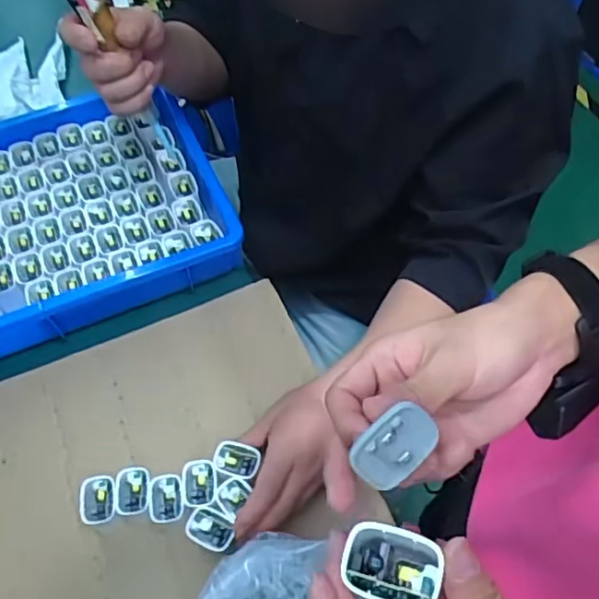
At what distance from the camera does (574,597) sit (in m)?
0.37

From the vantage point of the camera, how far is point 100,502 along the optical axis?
0.57m

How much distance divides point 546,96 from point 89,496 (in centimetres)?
57.3

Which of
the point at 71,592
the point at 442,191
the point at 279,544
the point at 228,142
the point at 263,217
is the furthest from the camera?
the point at 228,142

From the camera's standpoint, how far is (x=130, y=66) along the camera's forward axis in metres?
0.56

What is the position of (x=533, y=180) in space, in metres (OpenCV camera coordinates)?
(0.233, -0.119, 0.614)

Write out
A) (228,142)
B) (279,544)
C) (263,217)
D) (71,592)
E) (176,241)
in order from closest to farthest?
(279,544)
(71,592)
(176,241)
(263,217)
(228,142)

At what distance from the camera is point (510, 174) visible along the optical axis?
615 millimetres

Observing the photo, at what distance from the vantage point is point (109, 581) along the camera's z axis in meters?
0.56

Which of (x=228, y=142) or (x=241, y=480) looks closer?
(x=241, y=480)

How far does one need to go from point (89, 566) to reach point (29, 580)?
0.165 feet

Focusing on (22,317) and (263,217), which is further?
(263,217)

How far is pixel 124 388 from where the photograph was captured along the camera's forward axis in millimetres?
658

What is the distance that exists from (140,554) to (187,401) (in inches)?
6.12

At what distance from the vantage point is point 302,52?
1.996 feet

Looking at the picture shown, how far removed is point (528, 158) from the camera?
609 millimetres

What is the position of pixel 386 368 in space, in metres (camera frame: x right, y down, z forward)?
(0.045, 0.035, 0.315)

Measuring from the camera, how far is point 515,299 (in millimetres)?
329

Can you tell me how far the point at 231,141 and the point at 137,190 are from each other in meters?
0.87

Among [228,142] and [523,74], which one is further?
[228,142]

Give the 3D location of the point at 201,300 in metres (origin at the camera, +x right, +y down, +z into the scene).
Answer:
(-0.116, 0.002, 0.730)

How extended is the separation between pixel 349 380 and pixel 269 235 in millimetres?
601

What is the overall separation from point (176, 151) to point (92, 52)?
24.0 centimetres
